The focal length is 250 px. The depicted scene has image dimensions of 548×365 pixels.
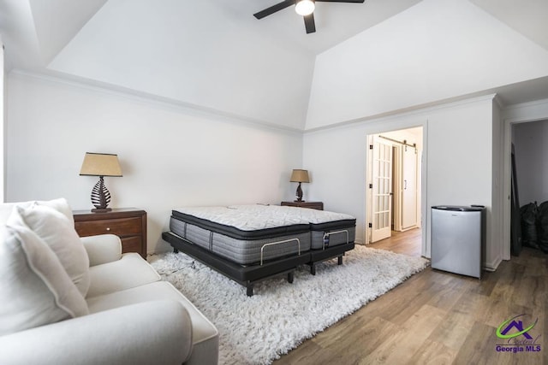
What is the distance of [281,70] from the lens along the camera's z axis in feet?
12.7

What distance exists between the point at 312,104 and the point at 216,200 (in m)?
2.50

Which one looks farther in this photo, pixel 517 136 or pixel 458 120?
pixel 517 136

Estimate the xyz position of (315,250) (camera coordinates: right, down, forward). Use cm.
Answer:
(46, 76, 279)

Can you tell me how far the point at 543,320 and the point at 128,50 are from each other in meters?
4.64

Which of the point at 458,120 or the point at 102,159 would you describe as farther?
the point at 458,120

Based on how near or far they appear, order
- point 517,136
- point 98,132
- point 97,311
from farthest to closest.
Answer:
point 517,136 → point 98,132 → point 97,311

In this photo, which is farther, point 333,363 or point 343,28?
point 343,28

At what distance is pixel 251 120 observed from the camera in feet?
14.9

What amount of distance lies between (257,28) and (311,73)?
1.33 metres

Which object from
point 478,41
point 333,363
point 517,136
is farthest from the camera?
point 517,136

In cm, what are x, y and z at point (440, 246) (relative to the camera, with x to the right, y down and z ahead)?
(206, 79, 308)

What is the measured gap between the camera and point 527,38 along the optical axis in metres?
2.50

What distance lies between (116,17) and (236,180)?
2.70 meters

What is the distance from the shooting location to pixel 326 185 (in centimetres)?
500

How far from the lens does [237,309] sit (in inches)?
79.9

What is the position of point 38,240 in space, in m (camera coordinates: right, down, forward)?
(-0.75, 0.19, 0.79)

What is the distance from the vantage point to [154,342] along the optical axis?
0.79 m

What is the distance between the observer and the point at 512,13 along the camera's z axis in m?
2.21

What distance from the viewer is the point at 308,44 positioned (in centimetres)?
356

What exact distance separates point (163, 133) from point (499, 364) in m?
4.10

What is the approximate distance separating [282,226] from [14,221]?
1.92m

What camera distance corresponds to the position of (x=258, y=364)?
1427 mm
